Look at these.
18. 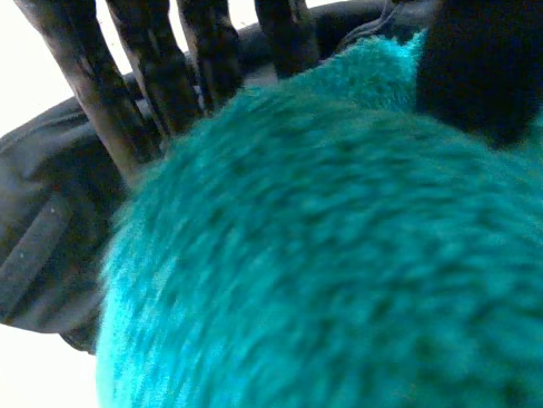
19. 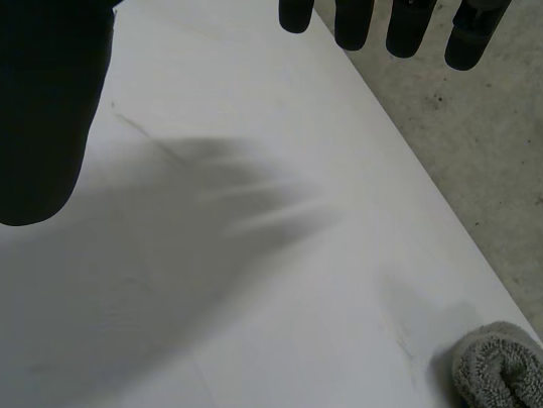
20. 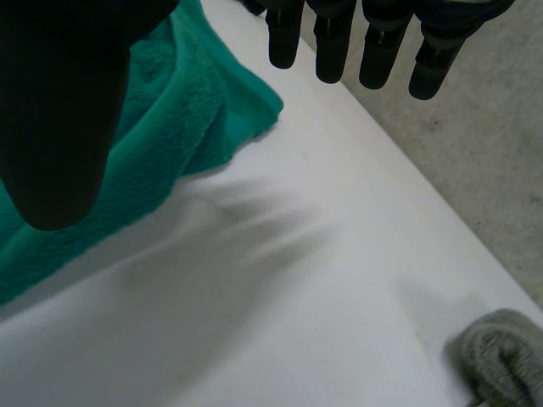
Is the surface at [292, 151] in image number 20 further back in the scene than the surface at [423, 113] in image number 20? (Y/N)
N

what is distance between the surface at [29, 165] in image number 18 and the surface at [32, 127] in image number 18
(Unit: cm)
1.6 cm

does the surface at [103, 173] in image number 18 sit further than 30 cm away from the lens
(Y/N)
N

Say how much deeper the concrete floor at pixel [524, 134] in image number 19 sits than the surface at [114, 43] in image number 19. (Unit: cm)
31.3 cm

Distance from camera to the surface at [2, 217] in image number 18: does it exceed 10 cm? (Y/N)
Y

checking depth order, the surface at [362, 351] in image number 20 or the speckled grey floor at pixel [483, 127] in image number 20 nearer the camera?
The surface at [362, 351] in image number 20

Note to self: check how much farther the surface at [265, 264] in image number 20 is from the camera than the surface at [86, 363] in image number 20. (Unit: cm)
9.7 cm

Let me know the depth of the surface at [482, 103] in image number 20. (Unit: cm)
55.5 cm

